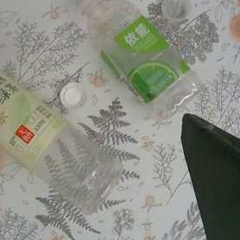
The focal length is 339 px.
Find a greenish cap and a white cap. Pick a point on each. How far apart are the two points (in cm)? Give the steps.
Greenish cap: pixel (176, 5), depth ~ 39.9 cm
White cap: pixel (71, 96), depth ~ 38.1 cm
Offset in the image plane ~ 16.3 cm
Depth offset = 39.9 - 38.1 = 1.8 cm
Distance = sqrt(offset in the image plane**2 + depth offset**2) = sqrt(16.3**2 + 1.8**2) = 16.4 cm
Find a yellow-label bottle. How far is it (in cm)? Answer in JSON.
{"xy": [23, 124], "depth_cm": 32.0}
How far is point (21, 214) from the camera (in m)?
0.363
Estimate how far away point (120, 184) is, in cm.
36.8
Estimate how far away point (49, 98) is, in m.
0.383
